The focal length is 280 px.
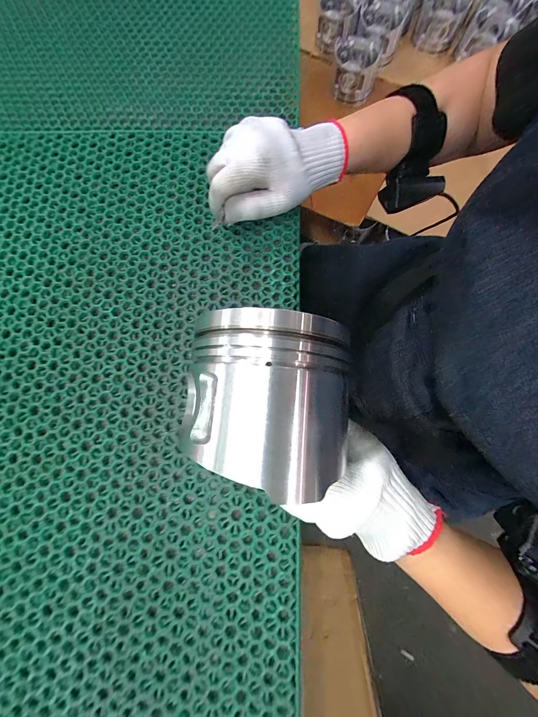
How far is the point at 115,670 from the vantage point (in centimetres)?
23.3

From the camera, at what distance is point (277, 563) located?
0.242 meters

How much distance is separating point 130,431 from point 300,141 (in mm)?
303

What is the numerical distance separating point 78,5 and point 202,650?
70.4 cm

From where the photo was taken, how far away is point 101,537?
24.7 centimetres

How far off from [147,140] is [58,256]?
6.35 inches

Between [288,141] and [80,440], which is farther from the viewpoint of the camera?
[80,440]

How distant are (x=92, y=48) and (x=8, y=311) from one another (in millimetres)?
341

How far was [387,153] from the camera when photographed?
271mm

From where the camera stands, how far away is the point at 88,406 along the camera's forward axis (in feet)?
0.862

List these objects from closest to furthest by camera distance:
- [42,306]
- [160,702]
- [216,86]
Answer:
1. [160,702]
2. [42,306]
3. [216,86]

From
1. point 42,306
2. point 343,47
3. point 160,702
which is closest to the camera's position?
point 160,702

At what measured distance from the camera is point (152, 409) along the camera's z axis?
0.862ft

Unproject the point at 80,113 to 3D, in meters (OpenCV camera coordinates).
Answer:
(-0.218, -0.287, 0.311)

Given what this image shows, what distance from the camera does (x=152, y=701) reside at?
23.1 cm

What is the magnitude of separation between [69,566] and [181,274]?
267 mm

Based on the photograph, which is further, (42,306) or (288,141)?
(42,306)

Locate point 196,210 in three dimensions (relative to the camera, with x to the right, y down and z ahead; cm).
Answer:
(-7.6, -15.8, 28.8)

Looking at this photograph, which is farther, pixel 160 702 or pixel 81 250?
pixel 81 250

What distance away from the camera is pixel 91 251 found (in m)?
0.283

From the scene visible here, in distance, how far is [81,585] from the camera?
0.242m

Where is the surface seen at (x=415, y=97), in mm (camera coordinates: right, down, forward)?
(142, -254, 251)

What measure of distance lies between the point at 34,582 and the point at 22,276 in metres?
0.272
